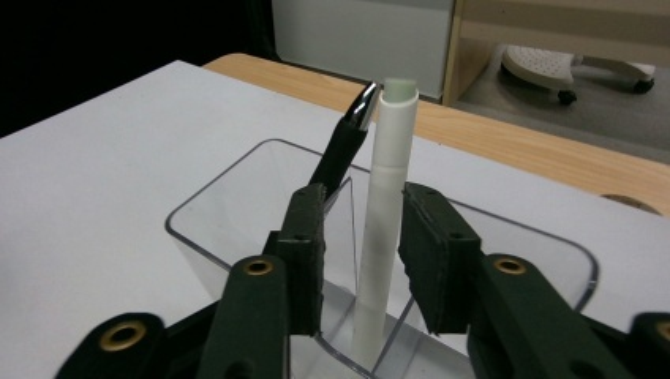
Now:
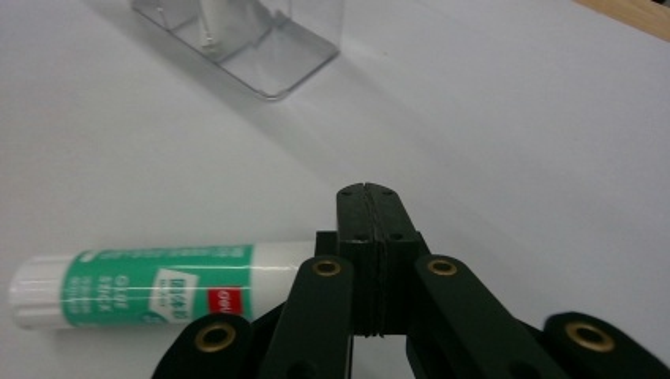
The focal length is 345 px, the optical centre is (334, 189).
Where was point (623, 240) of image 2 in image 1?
out of view
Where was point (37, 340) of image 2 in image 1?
out of view
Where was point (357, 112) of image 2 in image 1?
out of view
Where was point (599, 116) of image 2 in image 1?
out of view
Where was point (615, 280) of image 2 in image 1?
out of view
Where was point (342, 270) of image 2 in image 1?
on the gripper
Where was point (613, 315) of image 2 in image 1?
out of view
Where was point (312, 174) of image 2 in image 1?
out of view
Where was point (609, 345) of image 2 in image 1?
on the gripper
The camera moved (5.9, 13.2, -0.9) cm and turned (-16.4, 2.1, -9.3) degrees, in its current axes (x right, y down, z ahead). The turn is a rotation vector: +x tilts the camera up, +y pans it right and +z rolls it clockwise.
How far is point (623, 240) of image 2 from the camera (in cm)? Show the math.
Match in image 1: out of view, so can't triangulate
Estimated depth ≈ 14.7 cm
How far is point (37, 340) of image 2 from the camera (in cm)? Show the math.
Match in image 1: out of view, so can't triangulate
Estimated depth ≈ 11.6 cm
